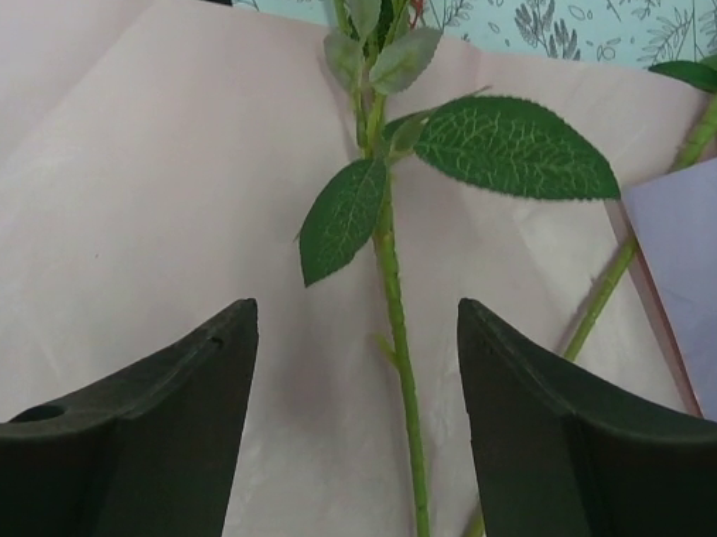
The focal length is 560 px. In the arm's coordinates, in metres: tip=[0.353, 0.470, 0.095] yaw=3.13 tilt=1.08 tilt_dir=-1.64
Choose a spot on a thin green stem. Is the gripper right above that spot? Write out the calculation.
Thin green stem: at (419, 486)
Spot straight below the gripper: (339, 323)
Gap right in the picture ≈ 0.030 m
Gap up in the picture ≈ -0.060 m
Picture right, in the arm's axes = (cos(yaw), sin(yaw)) = (cos(3.13), sin(3.13)) = (-1.000, 0.012)
Picture up, in the arm's axes = (-sin(yaw), cos(yaw)) = (-0.012, -1.000)
Move = gap right * picture right + gap up * picture up = 0.030 * (-1.000, 0.012) + (-0.060) * (-0.012, -1.000) = (-0.029, 0.060) m
Target = tip + move = (0.353, 0.470) + (-0.029, 0.060) = (0.324, 0.530) m
Distance to move = sqrt((-0.029)^2 + 0.060^2) = 0.067 m
Lined up (within 0.02 m)? 0.067 >= 0.02, so no
